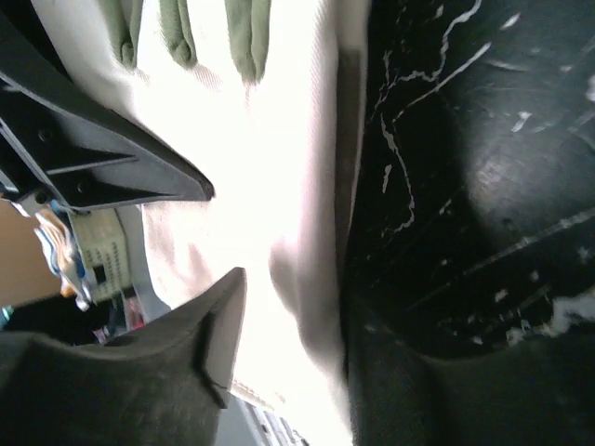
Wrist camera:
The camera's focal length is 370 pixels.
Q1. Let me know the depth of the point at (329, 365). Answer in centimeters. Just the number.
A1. 13.7

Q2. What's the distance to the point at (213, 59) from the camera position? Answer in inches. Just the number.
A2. 5.4

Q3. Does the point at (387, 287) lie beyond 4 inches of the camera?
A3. yes

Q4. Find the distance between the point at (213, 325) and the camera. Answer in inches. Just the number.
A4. 3.8

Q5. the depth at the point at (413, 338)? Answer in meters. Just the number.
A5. 0.076

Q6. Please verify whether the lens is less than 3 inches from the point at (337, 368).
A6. no

